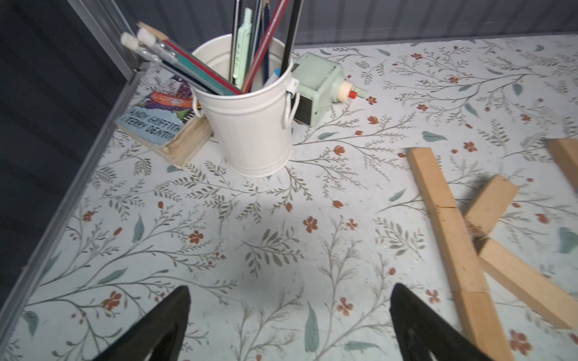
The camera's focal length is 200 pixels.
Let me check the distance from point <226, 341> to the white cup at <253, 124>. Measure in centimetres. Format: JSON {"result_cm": 18.1}
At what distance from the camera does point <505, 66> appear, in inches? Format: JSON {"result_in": 13.3}
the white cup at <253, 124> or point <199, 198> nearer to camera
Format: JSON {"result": "white cup at <253, 124>"}
